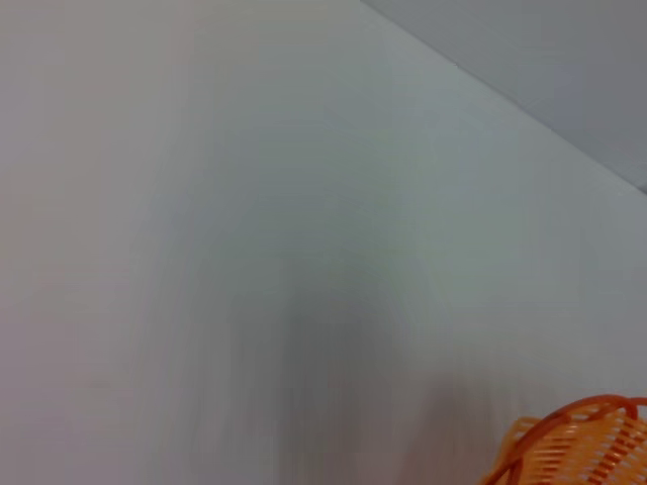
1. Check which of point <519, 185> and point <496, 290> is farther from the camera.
point <519, 185>
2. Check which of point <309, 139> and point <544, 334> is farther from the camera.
point <544, 334>
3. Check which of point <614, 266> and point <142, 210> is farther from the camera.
point <614, 266>
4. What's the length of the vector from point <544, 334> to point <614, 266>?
12.1 centimeters
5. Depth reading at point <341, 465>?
22.0 centimeters
